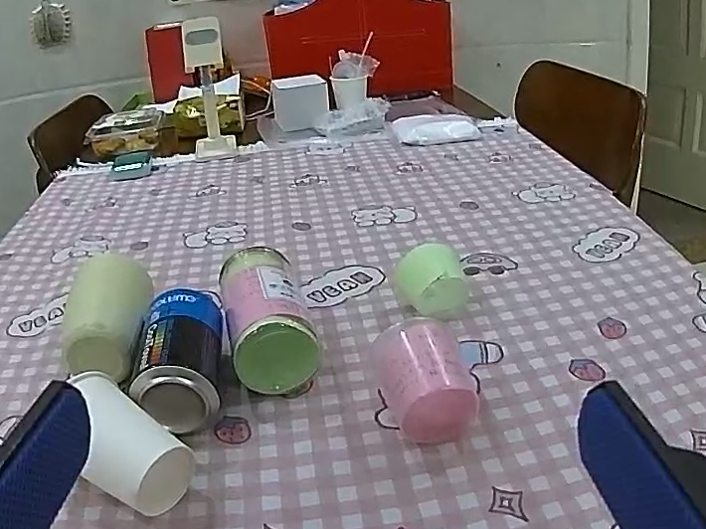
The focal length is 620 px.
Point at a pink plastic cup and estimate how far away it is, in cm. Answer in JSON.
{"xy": [425, 382], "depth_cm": 37.8}
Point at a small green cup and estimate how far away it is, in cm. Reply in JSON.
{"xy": [431, 278], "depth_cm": 51.3}
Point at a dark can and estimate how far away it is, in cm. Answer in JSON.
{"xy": [182, 337], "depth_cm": 43.1}
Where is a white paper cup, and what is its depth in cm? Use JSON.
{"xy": [137, 462], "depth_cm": 33.0}
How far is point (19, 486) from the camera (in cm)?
8.3
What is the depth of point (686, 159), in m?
2.331
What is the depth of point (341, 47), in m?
1.313
